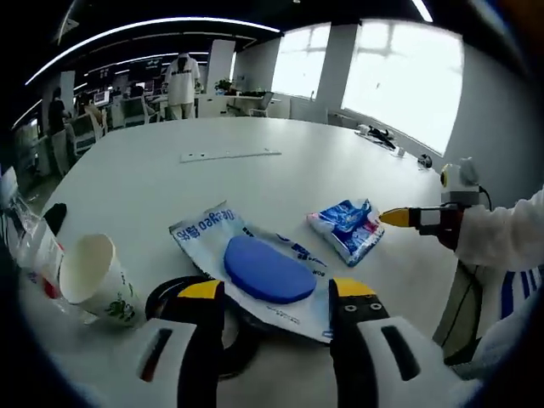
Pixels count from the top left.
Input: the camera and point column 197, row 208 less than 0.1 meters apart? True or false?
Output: False.
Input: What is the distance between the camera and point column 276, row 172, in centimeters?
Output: Roughly 42 centimeters.
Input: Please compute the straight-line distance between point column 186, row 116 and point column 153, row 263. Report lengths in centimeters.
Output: Roughly 273 centimeters.
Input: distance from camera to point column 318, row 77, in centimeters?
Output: Roughly 277 centimeters.
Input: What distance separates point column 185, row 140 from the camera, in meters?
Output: Roughly 0.53 meters.
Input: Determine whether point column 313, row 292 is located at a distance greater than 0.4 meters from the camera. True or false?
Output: False.
